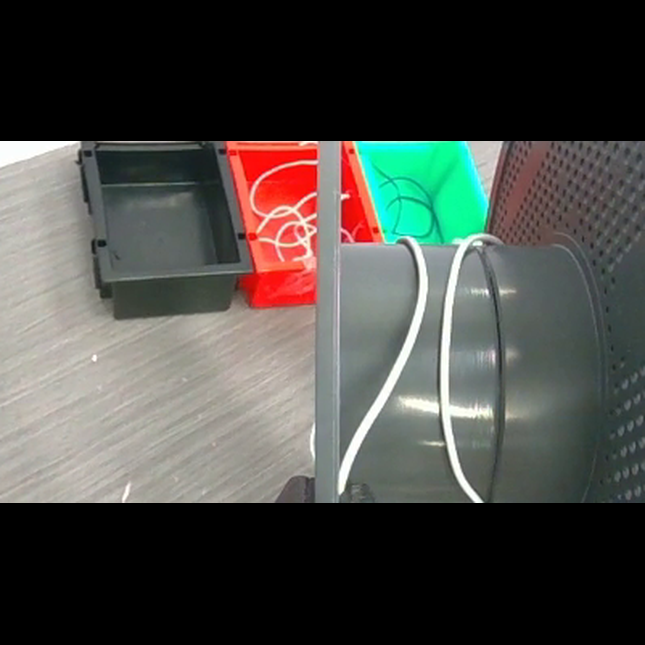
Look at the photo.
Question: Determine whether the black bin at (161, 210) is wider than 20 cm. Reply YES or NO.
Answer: NO

